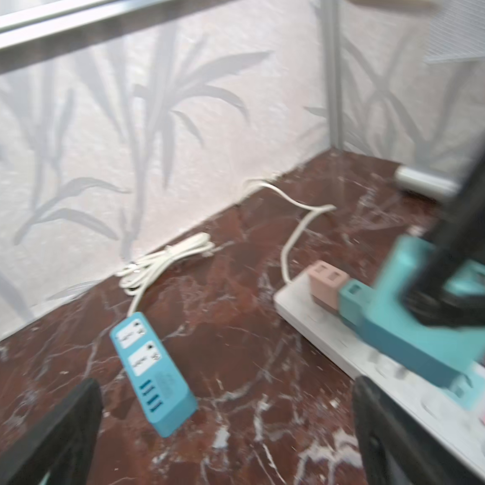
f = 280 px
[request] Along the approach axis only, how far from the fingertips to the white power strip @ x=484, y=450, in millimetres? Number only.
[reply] 54
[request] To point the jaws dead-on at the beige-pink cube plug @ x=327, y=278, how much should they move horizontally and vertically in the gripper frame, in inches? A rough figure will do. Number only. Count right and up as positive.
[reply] 4, -4
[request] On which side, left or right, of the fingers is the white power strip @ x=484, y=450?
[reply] right
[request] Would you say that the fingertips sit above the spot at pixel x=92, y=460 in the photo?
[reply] yes
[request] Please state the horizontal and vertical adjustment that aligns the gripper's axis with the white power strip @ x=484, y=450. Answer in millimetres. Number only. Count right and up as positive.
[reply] 191, -139
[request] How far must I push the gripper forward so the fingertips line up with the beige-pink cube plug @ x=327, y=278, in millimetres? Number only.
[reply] 193
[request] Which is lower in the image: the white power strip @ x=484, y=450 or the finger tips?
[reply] the white power strip @ x=484, y=450
